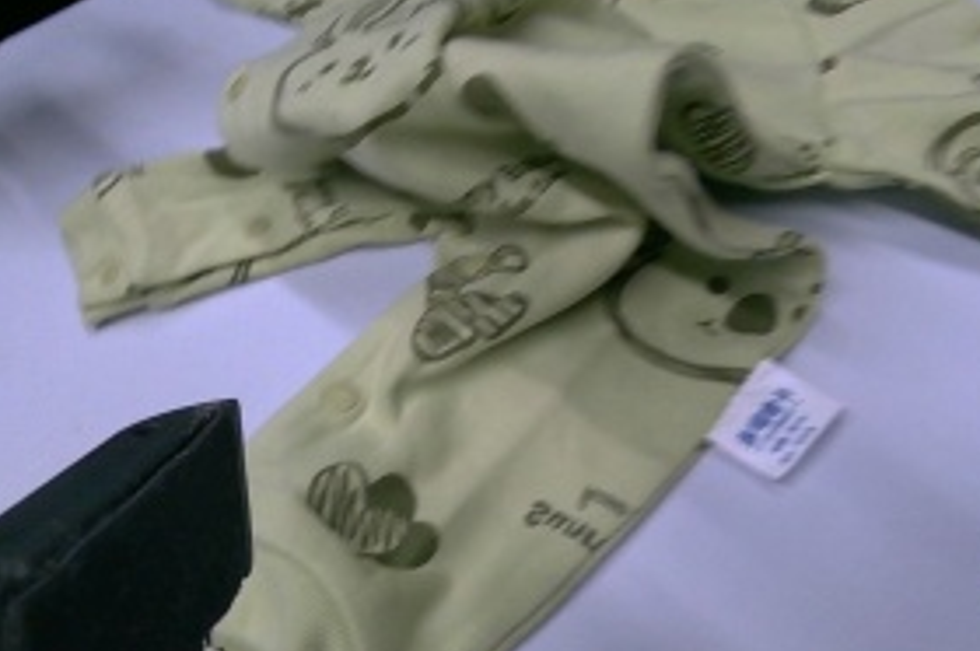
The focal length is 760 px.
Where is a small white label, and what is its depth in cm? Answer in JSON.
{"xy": [775, 418], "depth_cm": 17.3}
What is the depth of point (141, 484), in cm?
6.8
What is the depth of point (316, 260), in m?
0.245
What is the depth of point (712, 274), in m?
0.198
